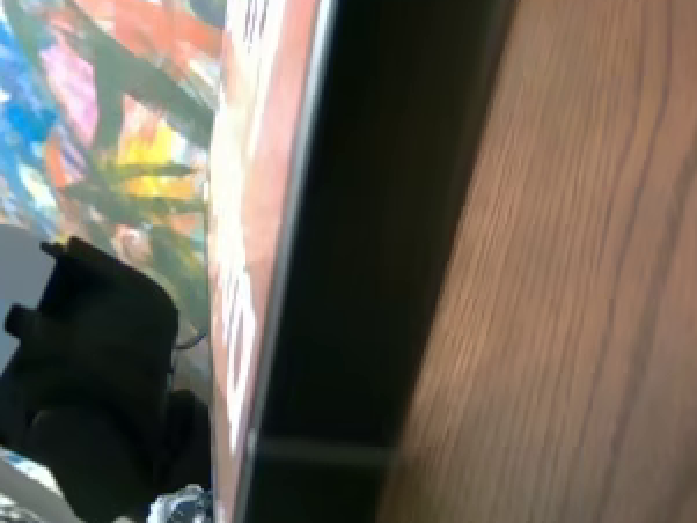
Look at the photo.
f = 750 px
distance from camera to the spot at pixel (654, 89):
39.4 cm
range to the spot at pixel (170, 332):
31.4 cm
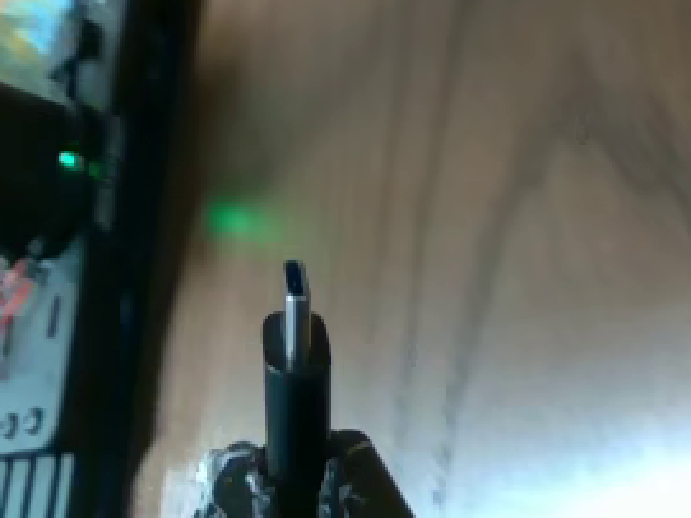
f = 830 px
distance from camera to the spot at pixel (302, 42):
26.7 cm
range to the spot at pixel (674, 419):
14.8 cm
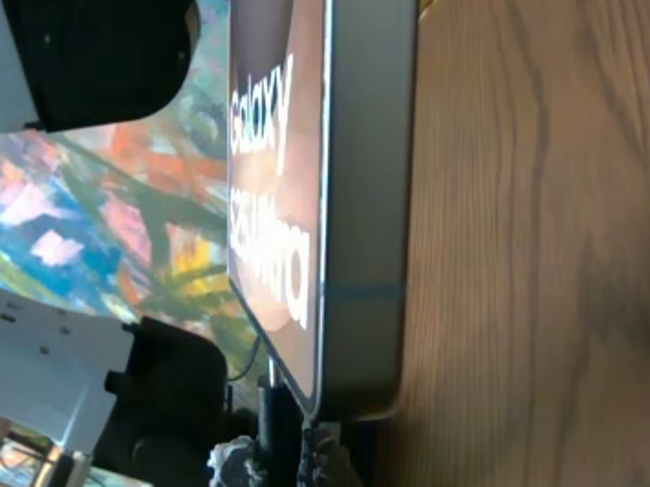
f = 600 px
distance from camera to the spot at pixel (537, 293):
33.0 cm
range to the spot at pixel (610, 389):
26.3 cm
